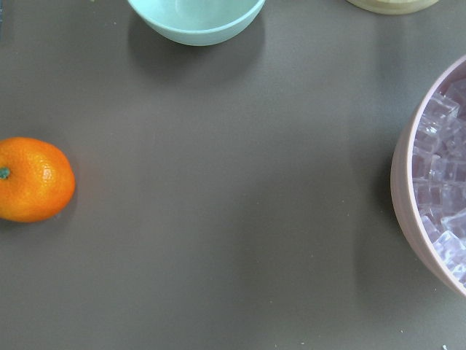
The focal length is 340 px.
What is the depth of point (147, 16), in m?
0.30
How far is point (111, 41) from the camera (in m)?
0.34
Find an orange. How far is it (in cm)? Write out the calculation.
Location: (36, 171)
Edges: (37, 139), (37, 220)
Span in the image = 220 - 139 = 81 px
Physical span ≈ 6.8 cm
Distance from the camera = focal length × physical span / span in the image = 340 × 6.8 / 81 = 28.5 cm
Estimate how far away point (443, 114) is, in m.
0.26
